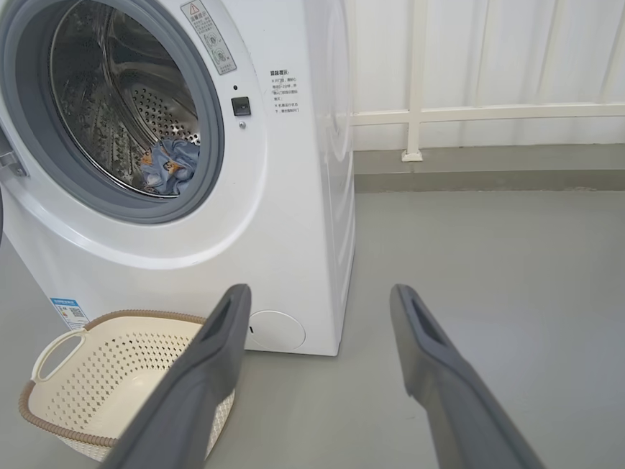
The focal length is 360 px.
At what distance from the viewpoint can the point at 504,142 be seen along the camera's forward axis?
1.289 meters

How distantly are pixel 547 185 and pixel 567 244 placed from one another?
1.059ft

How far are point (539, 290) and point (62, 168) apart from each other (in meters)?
0.932

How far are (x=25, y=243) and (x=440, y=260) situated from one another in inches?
34.36

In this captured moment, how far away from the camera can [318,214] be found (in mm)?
482

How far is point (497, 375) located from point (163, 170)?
26.72 inches

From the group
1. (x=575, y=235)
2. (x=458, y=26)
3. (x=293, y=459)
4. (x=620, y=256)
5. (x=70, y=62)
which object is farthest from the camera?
(x=458, y=26)

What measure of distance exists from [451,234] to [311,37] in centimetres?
72.5

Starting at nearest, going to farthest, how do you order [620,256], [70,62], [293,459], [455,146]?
[293,459] < [70,62] < [620,256] < [455,146]

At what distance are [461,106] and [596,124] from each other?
0.496 metres

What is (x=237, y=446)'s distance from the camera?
1.772 feet

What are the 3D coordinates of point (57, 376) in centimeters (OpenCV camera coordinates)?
(-41.1, 22.9, 54.7)

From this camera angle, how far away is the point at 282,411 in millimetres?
582

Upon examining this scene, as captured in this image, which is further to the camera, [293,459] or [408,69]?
[408,69]

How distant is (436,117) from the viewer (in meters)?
1.155

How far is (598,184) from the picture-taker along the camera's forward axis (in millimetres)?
1087

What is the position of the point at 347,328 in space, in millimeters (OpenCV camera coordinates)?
(72, 193, 722)

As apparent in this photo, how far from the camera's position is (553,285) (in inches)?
29.78

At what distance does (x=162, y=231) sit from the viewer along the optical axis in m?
0.571

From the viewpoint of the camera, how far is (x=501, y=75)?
3.698 ft

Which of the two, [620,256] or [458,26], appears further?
[458,26]

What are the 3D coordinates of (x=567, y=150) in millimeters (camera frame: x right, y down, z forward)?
(876, -288, 1205)

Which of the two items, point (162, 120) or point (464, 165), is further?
point (464, 165)
